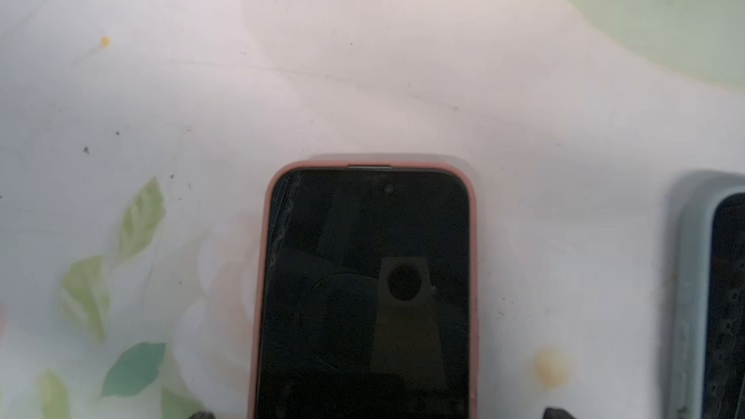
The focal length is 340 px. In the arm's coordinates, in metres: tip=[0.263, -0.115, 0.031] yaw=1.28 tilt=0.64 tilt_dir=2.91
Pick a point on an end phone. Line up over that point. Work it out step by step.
End phone: at (365, 320)
Going straight down, the gripper lands at: (379, 396)
Gap right in the picture ≈ -0.005 m
Gap up in the picture ≈ 0.024 m
Picture right, in the arm's axes = (cos(yaw), sin(yaw)) = (cos(1.28), sin(1.28)) = (0.287, 0.958)
Picture up, in the arm's axes = (-sin(yaw), cos(yaw)) = (-0.958, 0.287)
Move = gap right × picture right + gap up × picture up = -0.005 × (0.287, 0.958) + 0.024 × (-0.958, 0.287) = (-0.024, 0.002) m
Goal = tip + move = (0.263, -0.115) + (-0.024, 0.002) = (0.239, -0.113) m
Distance to move = √((-0.024)² + 0.002²) = 0.024 m
Lined up before the move (within 0.02 m)? 0.024 ≥ 0.02, so no
